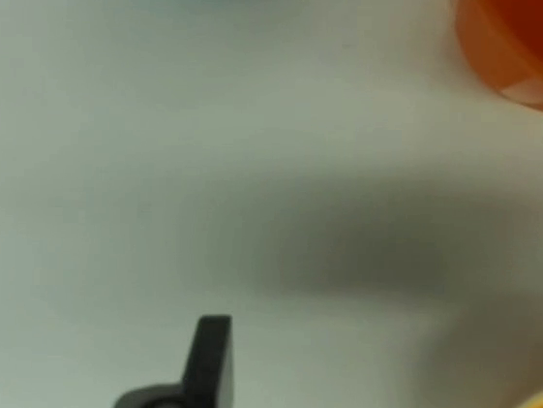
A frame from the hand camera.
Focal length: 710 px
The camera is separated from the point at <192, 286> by 208 mm.
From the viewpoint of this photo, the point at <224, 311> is 207 mm away.
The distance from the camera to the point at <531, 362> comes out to 200 mm.
